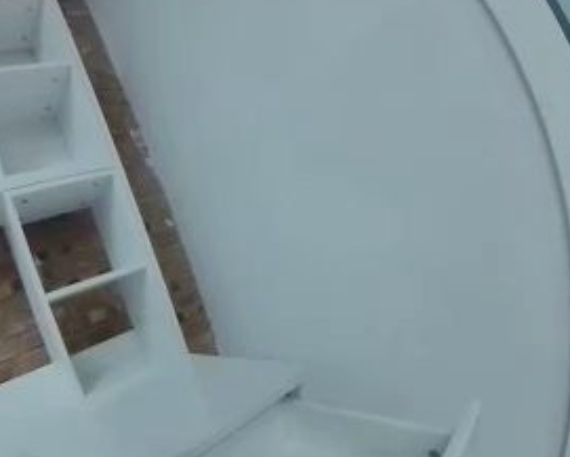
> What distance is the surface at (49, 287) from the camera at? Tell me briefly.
28.0 in from the camera.
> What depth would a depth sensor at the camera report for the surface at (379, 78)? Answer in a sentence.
That's 24.8 in.
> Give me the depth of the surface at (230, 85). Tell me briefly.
32.4 in from the camera.
